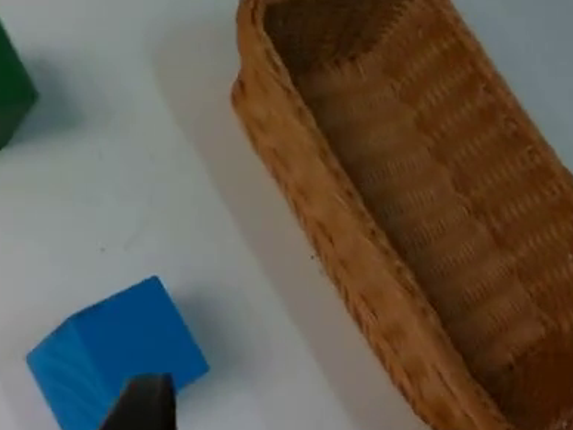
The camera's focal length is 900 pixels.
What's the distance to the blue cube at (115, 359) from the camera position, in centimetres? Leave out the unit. 36.9
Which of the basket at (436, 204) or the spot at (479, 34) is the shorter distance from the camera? basket at (436, 204)
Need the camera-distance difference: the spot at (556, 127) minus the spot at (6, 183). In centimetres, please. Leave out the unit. 31.3
